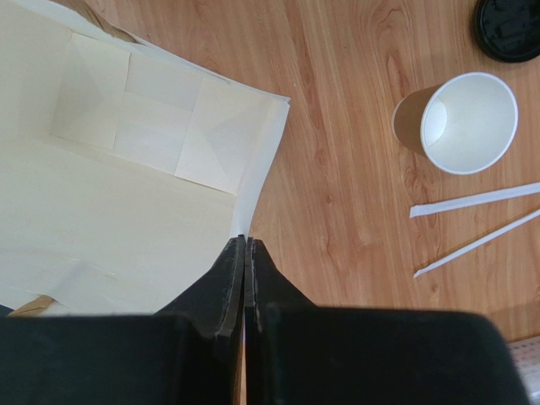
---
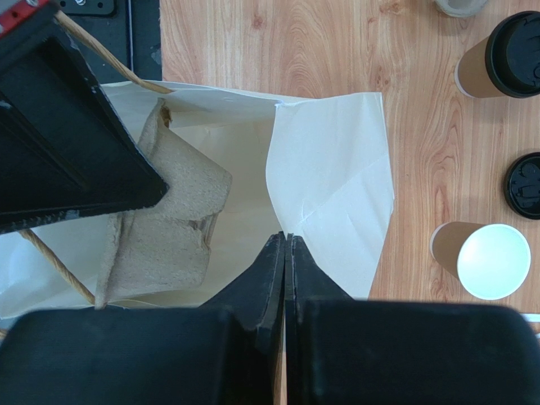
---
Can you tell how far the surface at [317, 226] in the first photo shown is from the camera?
around 44.8 centimeters
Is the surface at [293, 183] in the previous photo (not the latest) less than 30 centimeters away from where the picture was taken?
no
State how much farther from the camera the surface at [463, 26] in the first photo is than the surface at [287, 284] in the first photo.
around 31.8 centimeters
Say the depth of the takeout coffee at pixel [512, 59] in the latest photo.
around 36.1 centimeters
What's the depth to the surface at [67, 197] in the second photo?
around 12.5 centimeters
